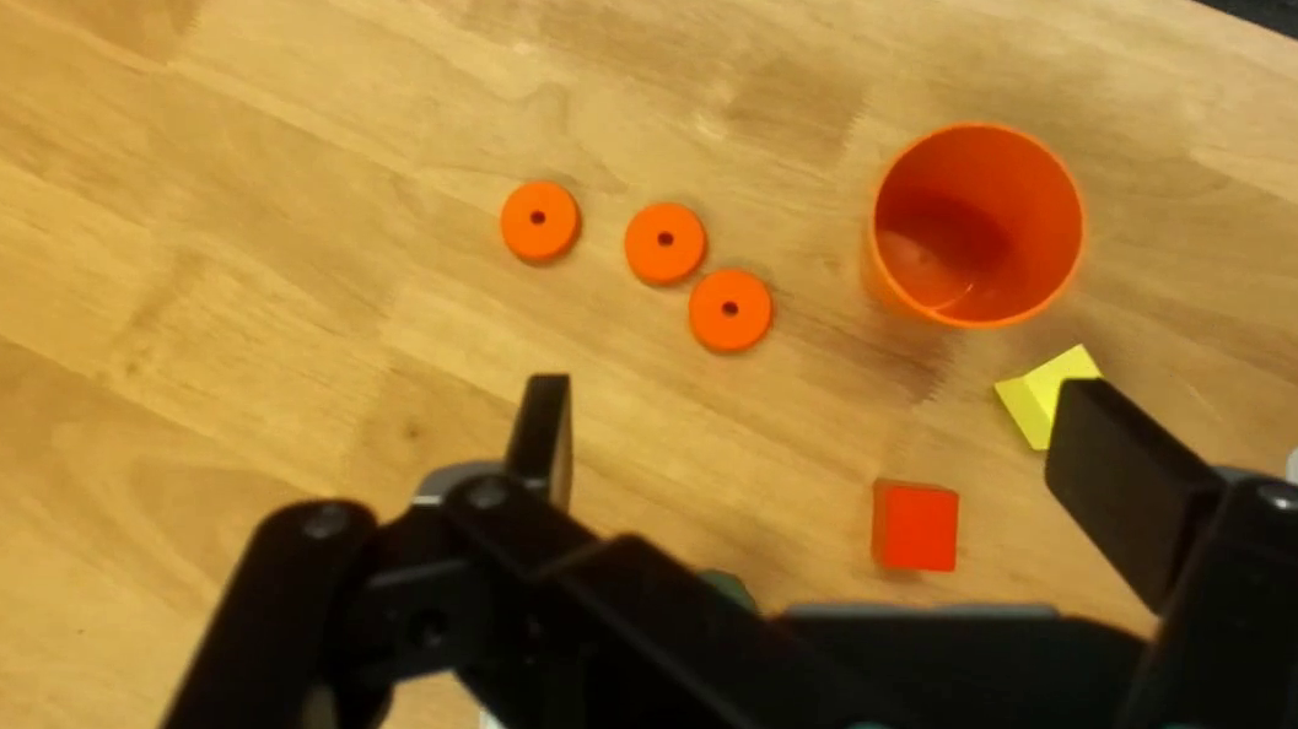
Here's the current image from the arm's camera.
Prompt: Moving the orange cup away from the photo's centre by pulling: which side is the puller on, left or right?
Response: right

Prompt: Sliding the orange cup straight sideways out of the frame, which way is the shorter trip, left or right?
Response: right

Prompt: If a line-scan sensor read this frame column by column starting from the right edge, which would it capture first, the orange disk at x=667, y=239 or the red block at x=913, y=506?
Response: the red block

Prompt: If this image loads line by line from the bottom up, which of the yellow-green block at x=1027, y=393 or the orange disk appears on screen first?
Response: the yellow-green block

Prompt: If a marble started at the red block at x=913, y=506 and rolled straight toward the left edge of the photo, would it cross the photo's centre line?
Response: yes

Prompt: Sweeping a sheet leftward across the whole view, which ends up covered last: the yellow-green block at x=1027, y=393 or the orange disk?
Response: the orange disk

